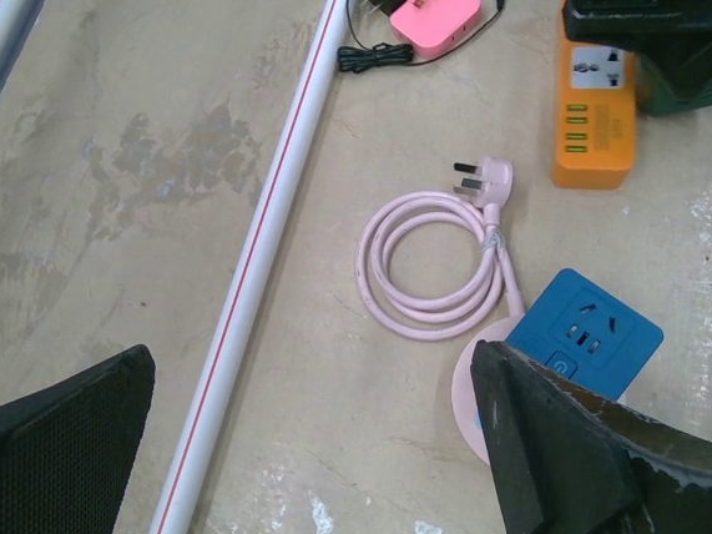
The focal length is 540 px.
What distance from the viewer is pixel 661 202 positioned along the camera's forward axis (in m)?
0.367

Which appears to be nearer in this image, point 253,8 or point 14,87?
point 253,8

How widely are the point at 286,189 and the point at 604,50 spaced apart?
9.78 inches

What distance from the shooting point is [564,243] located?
1.227ft

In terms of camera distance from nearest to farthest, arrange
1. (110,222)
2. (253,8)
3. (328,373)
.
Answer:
1. (328,373)
2. (110,222)
3. (253,8)

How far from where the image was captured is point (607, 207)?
37.4cm

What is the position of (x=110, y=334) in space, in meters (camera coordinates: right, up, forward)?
(-0.202, -0.056, 0.436)

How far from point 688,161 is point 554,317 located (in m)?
0.188

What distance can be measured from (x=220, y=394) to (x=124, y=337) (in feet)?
0.372

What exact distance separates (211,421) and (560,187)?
297 millimetres

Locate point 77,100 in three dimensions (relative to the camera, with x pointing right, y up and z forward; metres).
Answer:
(-0.276, 0.165, 0.523)

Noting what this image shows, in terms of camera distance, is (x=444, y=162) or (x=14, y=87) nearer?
(x=444, y=162)

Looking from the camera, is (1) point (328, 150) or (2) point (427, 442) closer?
(2) point (427, 442)

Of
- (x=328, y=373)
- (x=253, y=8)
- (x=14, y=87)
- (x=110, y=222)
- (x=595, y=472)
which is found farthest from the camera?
(x=14, y=87)

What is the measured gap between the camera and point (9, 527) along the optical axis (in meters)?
0.080

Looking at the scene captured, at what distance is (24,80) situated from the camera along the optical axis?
54.8 cm

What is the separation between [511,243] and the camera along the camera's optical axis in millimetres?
382

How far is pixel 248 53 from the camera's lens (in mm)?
489

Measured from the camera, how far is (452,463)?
0.350m

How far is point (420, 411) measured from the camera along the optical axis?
363 millimetres

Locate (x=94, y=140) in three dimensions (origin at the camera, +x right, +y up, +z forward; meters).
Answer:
(-0.249, 0.120, 0.502)

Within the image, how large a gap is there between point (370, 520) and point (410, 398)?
0.272ft

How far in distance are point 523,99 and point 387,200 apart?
0.428 ft
